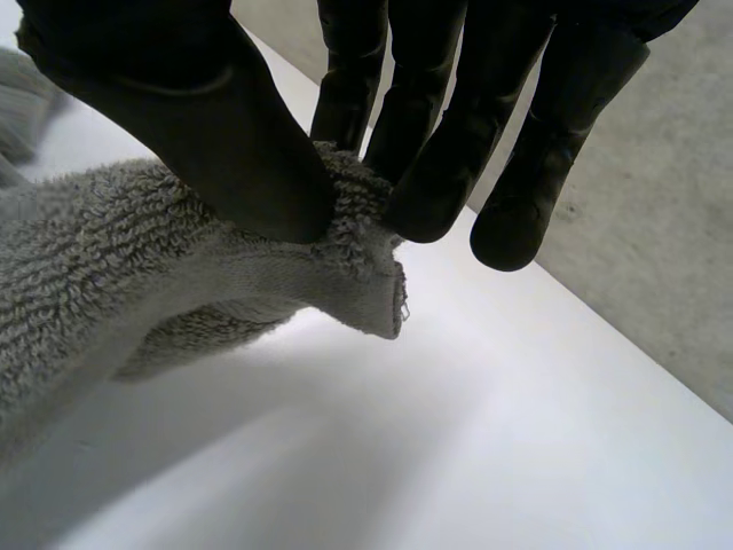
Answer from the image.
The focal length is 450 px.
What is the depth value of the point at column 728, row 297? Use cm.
Maybe 46.0 centimeters.

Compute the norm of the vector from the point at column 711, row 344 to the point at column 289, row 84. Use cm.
They're about 63.1 centimeters apart.

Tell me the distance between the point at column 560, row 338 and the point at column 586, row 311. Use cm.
That's roughly 10.7 centimeters.

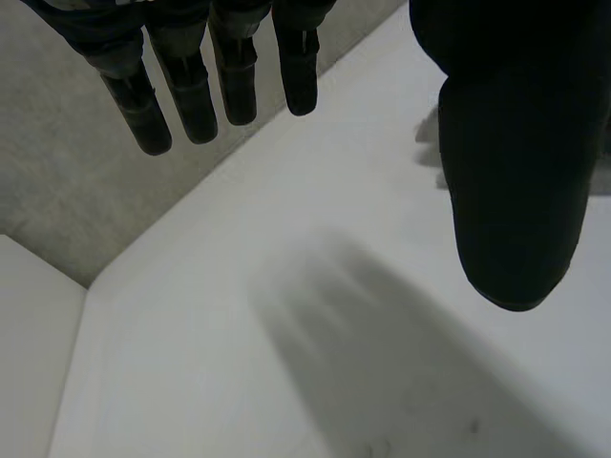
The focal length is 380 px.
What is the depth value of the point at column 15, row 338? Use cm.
Maybe 43.5 centimeters.

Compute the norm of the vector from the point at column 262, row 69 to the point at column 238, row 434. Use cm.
They're about 58.0 centimeters apart.

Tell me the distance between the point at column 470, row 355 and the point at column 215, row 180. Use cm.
That's roughly 51.8 centimeters.

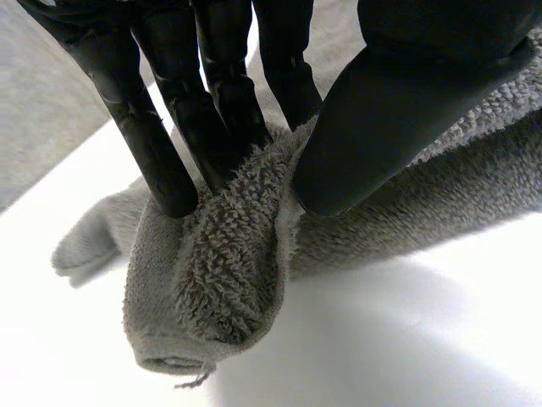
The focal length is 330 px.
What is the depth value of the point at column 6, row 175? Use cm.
Maybe 53.4 centimeters.

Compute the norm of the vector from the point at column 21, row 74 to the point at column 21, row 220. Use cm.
They're about 23.9 centimeters apart.

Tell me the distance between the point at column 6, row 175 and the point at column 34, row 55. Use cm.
That's roughly 19.8 centimeters.

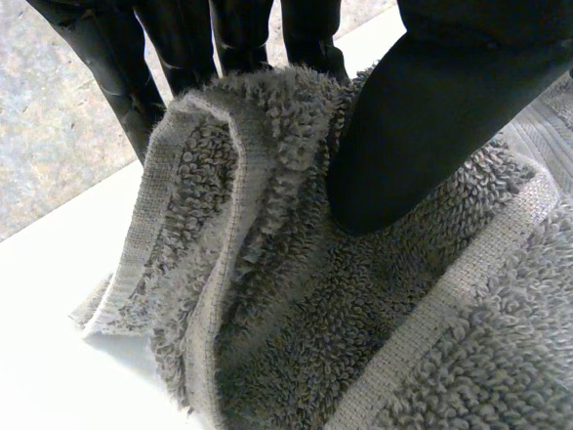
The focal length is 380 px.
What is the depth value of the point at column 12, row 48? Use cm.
Maybe 56.6 centimeters.

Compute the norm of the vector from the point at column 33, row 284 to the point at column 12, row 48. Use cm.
They're about 36.4 centimeters apart.

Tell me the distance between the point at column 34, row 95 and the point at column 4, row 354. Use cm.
That's roughly 42.0 centimeters.

